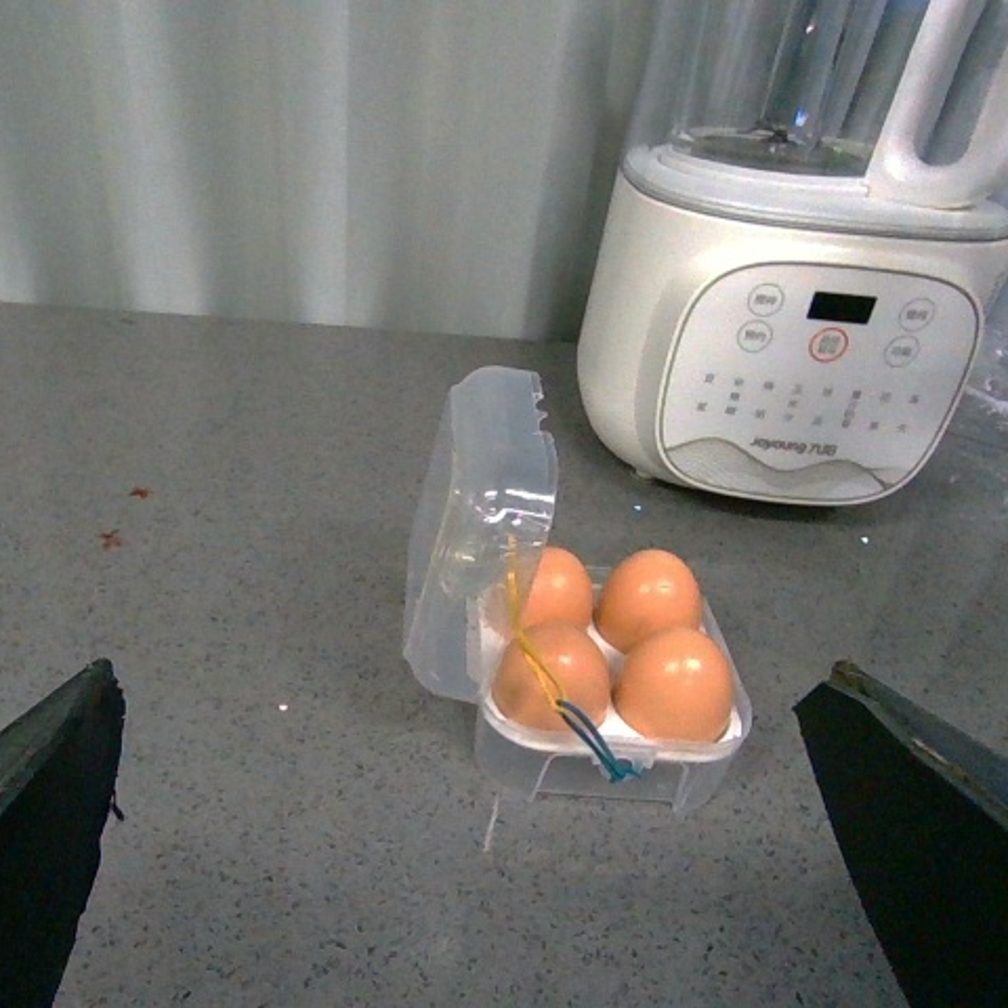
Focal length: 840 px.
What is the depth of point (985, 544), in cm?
48.5
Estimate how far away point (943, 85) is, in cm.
41.3
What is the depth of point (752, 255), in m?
0.40
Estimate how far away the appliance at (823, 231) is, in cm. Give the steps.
Real size ≈ 19.6 cm
Endpoints: (618, 180), (1001, 276)
Size in pixels = √((1001 − 618)² + (276 − 180)²) = 395 px
Depth = focal length × real size ÷ size in pixels = 840 × 19.6 ÷ 395 = 41.7 cm
